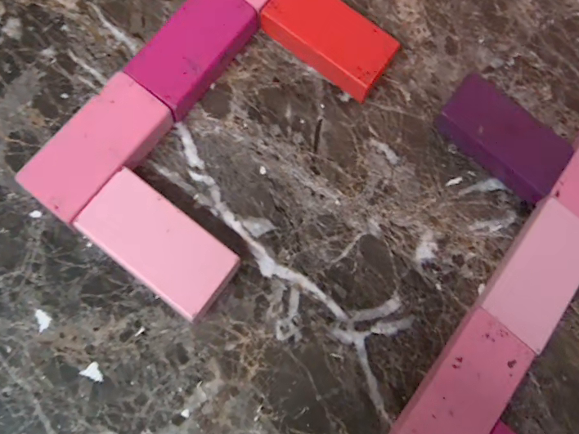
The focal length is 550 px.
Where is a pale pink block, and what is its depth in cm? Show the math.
Location: (143, 230)
Edge pixels: (97, 194), (219, 293)
Span in pixels = sqrt((219 - 97)^2 + (293 - 194)^2) = 157 px
Actual span ≈ 6.1 cm
Depth = focal length * actual span / span in pixels = 550 * 6.1 / 157 = 21.4 cm
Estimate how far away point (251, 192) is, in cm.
24.5
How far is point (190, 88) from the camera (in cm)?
24.0
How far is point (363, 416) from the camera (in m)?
0.223
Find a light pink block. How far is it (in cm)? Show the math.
Location: (536, 281)
Edge pixels: (508, 329), (576, 214)
Span in pixels = sqrt((576 - 508)^2 + (329 - 214)^2) = 134 px
Actual span ≈ 5.9 cm
Depth = focal length * actual span / span in pixels = 550 * 5.9 / 134 = 24.2 cm
